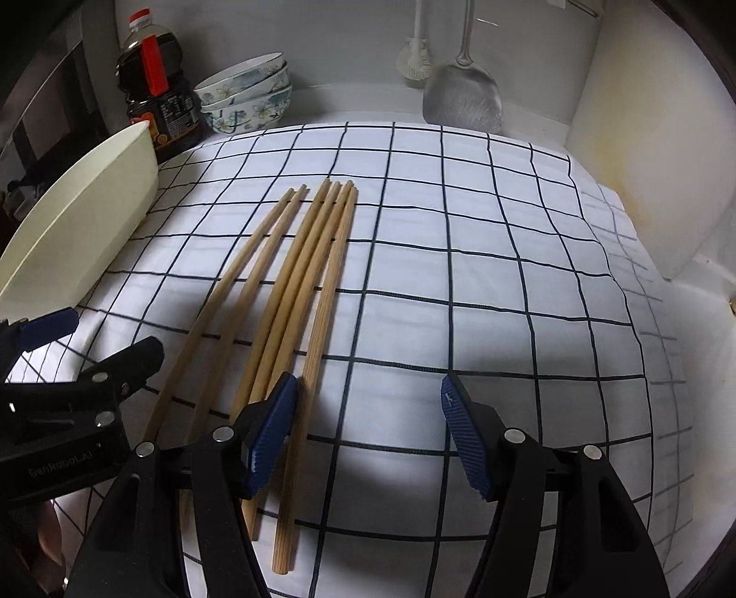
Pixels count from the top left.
the spot at [342, 498] depth value ... 0.098 m
the spot at [251, 504] distance to camera ... 0.092 m
nearer of the spot at [349, 503] and the spot at [442, 165] ... The spot at [349, 503]
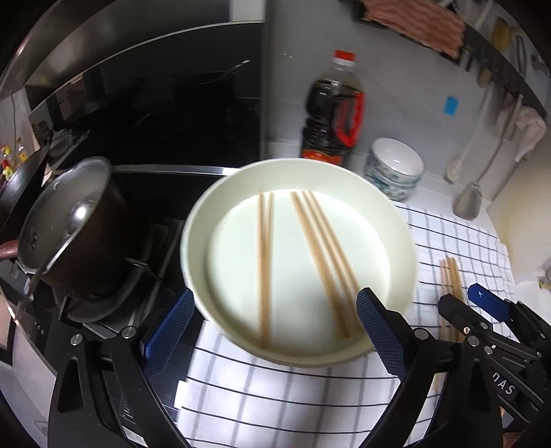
the spot at [355, 355] depth value ... 0.160 m
the spot at [241, 159] distance to camera ... 0.394 m
nearer of the spot at [229, 141] and the spot at [250, 363] ... The spot at [250, 363]
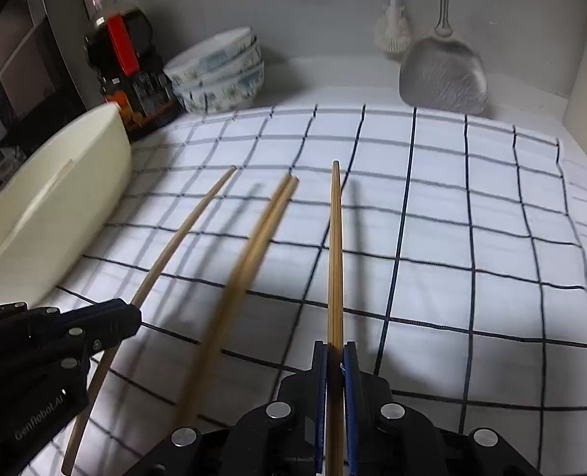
the spot at [385, 82] depth value ... 0.340 m
the spot at [490, 333] distance to camera ... 0.127 m
nearer of the spot at [519, 63] and the spot at [289, 417] ... The spot at [289, 417]
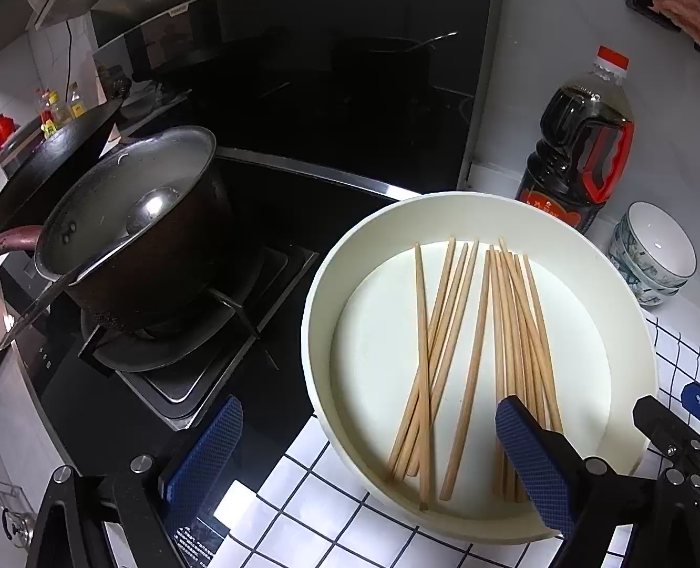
the spot at [355, 376] depth value ... 0.247 m
the spot at [173, 287] distance to camera ... 0.232 m
nearer of the spot at [394, 135] and the spot at [217, 220] ... The spot at [217, 220]
